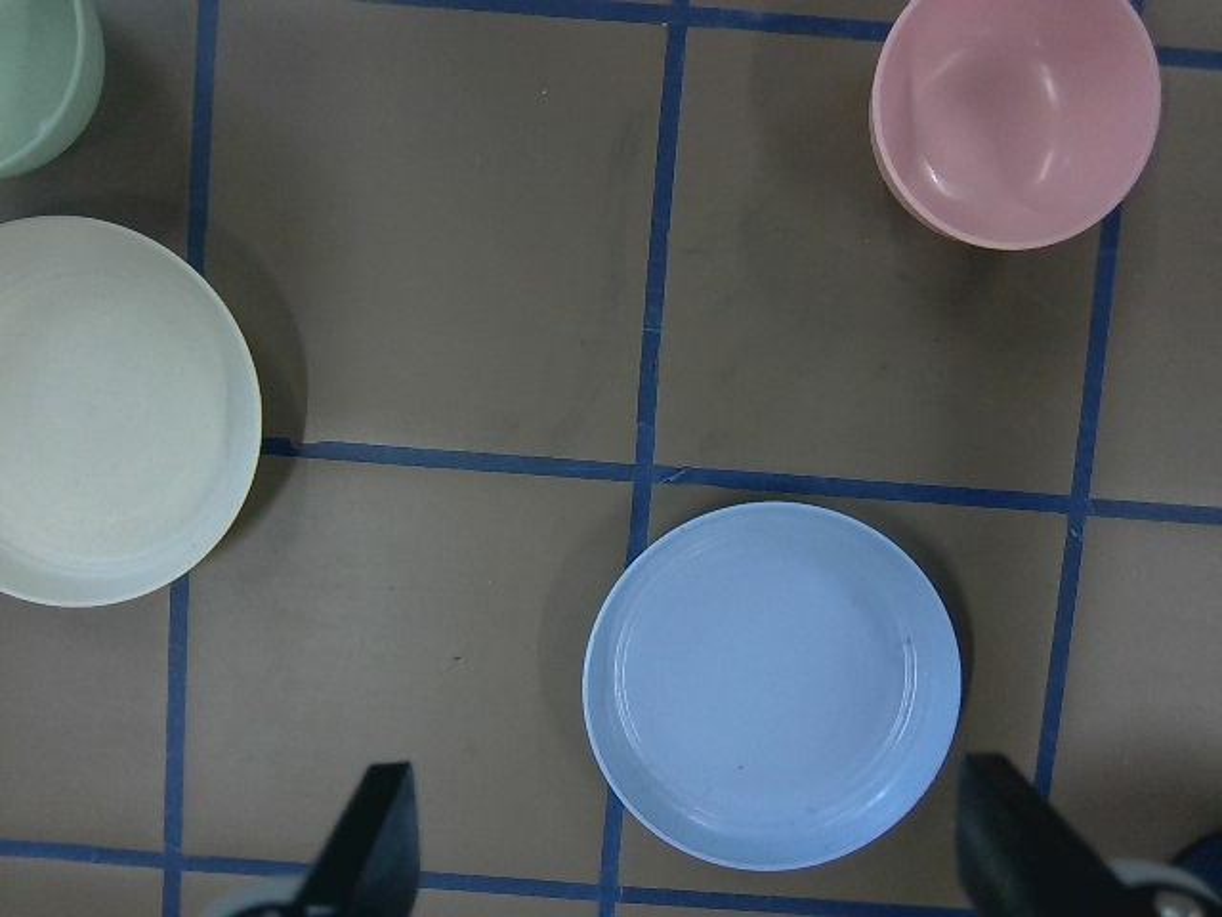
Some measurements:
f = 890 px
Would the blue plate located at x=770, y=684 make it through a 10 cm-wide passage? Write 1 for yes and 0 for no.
0
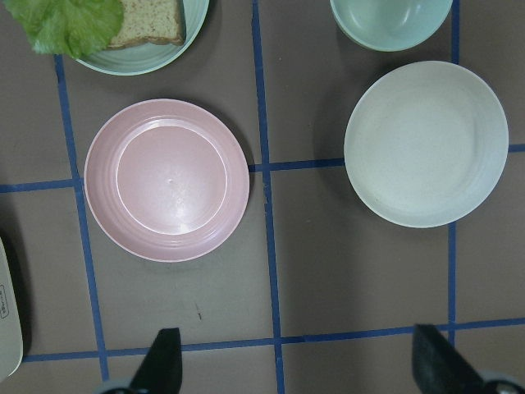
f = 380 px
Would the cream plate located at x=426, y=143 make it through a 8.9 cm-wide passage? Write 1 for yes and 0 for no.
0
